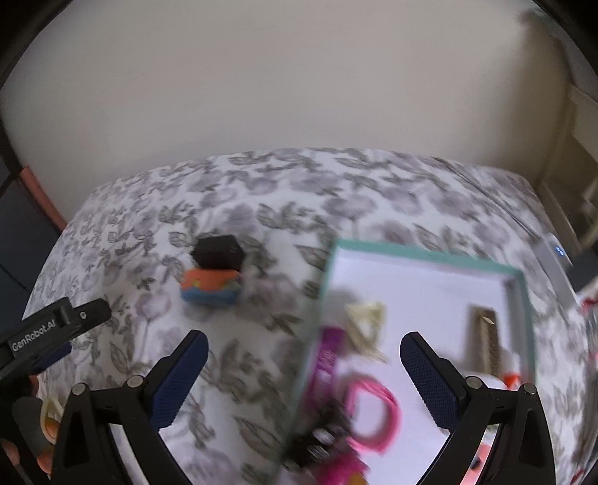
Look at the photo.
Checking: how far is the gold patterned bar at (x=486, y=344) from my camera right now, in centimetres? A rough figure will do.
Estimated at 15 cm.
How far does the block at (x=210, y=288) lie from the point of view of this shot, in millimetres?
The block at (x=210, y=288) sits about 236 mm away.
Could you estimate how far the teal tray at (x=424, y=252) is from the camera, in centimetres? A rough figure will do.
About 21 cm from the camera.
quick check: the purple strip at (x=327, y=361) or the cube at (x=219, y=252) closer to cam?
The purple strip is nearer the lens.
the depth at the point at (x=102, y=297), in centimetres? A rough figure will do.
Roughly 28 cm.
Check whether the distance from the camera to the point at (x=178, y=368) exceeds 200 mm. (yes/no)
No
